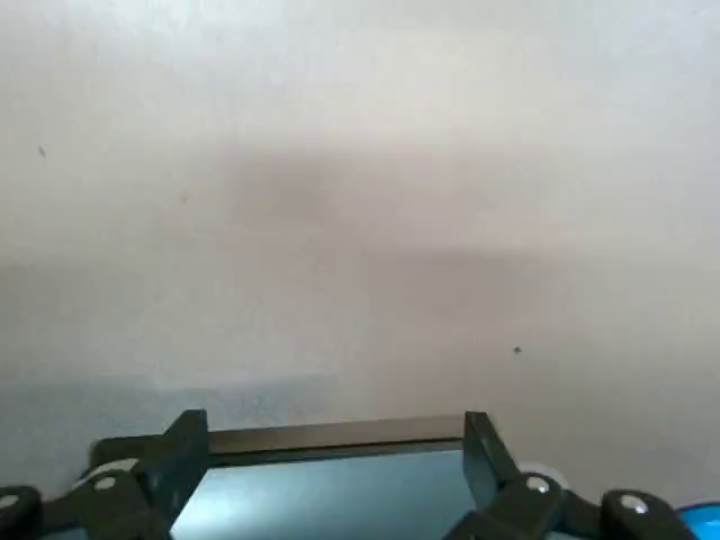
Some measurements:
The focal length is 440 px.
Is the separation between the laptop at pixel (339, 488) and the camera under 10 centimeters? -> no
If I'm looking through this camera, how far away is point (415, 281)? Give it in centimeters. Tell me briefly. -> In camera coordinates, point (415, 281) has a depth of 19.7 centimeters.
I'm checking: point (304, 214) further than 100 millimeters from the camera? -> yes
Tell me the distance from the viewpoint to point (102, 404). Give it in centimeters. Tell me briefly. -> The range from the camera to point (102, 404) is 20.8 centimeters.
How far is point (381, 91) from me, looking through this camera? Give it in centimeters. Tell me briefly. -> The depth of point (381, 91) is 17.0 centimeters.
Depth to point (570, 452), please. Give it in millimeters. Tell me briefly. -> The z-distance from the camera to point (570, 452) is 232 millimeters.
